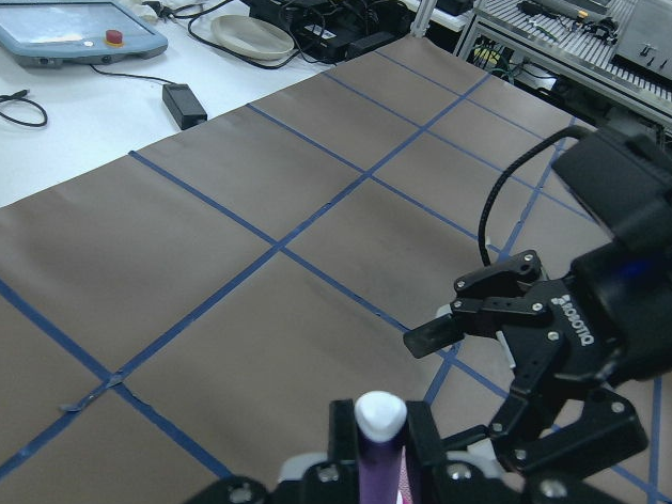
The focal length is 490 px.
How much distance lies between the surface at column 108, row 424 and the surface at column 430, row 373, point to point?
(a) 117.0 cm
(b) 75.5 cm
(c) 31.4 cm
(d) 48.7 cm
(c) 31.4 cm
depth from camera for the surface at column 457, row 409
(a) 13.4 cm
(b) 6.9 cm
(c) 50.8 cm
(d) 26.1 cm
(c) 50.8 cm
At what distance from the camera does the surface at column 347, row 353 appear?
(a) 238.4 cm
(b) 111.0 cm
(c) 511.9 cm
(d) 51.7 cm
(d) 51.7 cm
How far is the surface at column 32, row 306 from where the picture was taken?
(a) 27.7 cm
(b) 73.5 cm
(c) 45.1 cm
(c) 45.1 cm
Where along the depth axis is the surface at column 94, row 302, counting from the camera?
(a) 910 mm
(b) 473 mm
(b) 473 mm
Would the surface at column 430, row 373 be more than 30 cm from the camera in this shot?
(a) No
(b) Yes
(b) Yes
